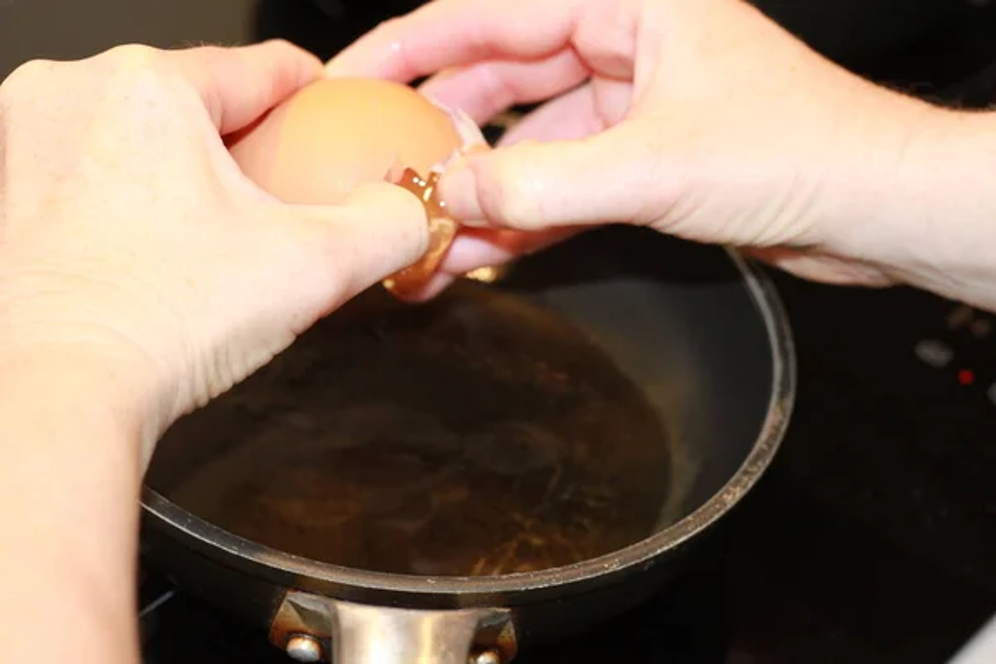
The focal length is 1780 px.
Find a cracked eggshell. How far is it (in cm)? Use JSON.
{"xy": [356, 148], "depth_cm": 39.8}
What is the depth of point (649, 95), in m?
0.389
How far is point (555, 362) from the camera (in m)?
0.473
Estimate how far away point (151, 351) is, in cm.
32.7
